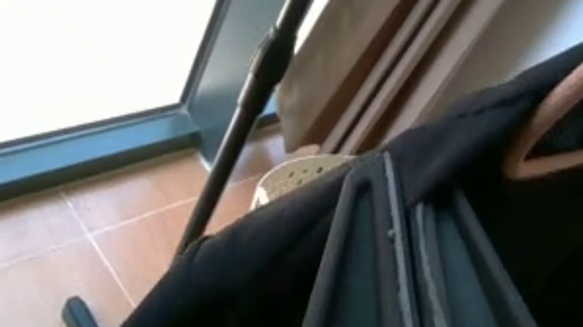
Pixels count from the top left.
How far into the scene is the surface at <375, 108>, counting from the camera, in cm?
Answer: 147 centimeters, roughly.
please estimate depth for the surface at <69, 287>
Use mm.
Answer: 1246 millimeters from the camera.
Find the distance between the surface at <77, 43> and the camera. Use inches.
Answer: 54 inches or so.
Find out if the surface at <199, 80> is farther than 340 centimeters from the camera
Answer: No.
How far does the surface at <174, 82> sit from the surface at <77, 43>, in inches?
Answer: 12 inches
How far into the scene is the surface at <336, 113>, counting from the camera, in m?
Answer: Estimated at 1.55 meters.
